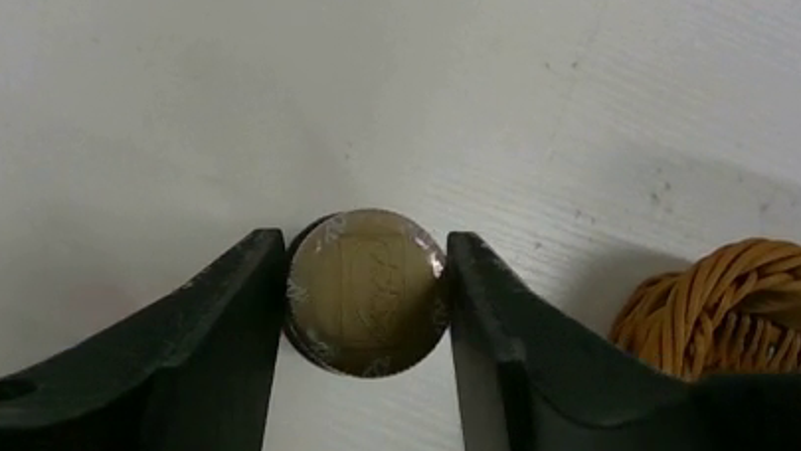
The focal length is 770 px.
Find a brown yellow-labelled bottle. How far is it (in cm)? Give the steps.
Location: (366, 301)
Edge pixels: (366, 208), (366, 376)
Size in pixels = 376 - 208 = 168 px
Real size ≈ 2.8 cm
Depth = focal length * real size / size in pixels = 770 * 2.8 / 168 = 12.8 cm
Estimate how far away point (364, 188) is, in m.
0.284
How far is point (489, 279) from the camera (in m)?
0.113
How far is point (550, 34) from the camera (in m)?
0.302
